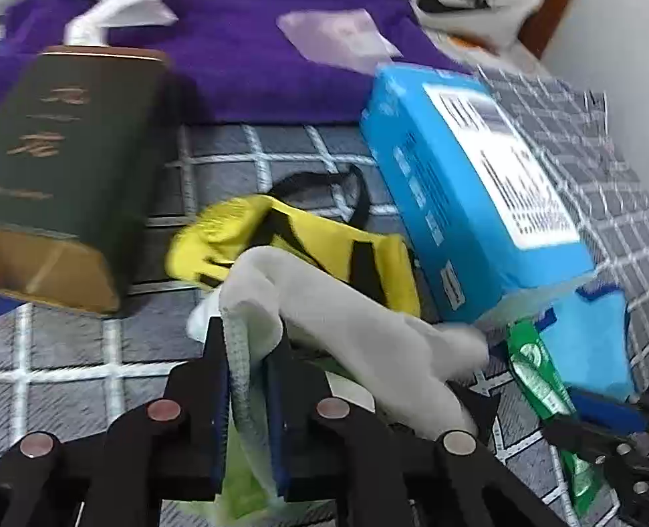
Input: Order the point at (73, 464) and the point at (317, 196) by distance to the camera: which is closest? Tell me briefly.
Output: The point at (73, 464) is closest.
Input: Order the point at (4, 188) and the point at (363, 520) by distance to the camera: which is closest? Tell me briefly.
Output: The point at (363, 520) is closest.
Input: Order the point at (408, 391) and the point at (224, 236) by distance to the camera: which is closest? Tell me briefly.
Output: The point at (408, 391) is closest.
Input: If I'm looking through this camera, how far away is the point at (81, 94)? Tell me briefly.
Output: About 142 mm.
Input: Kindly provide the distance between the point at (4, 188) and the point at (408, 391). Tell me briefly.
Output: Estimated: 160 mm.
